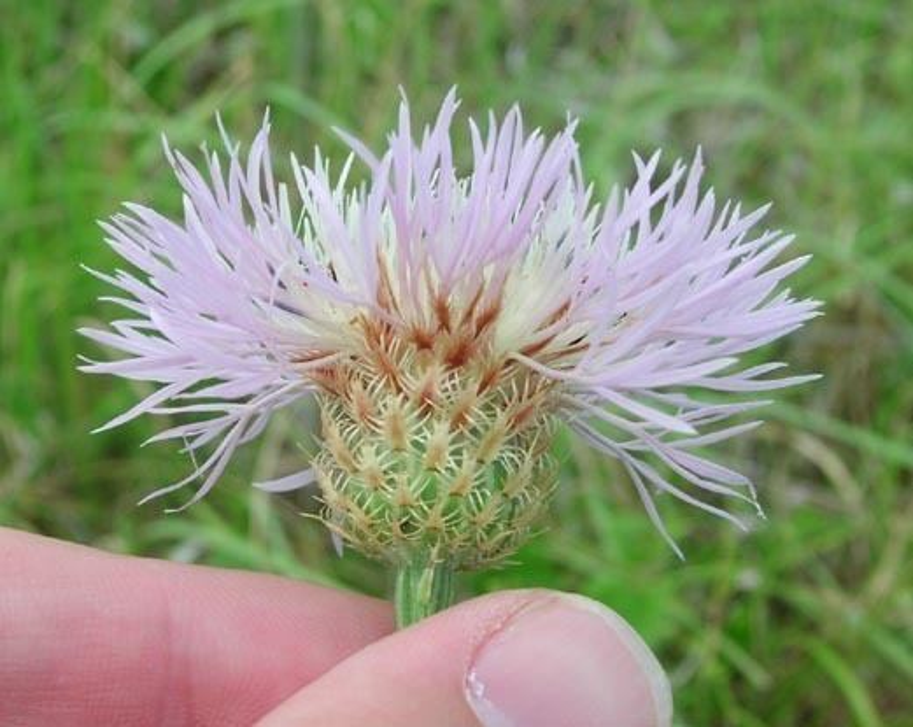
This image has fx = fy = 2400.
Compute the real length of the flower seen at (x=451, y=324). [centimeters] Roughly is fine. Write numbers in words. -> Six centimetres
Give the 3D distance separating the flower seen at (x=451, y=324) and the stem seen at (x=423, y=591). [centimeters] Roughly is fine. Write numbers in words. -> Two centimetres
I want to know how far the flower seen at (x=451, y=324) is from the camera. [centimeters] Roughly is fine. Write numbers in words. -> Twenty centimetres
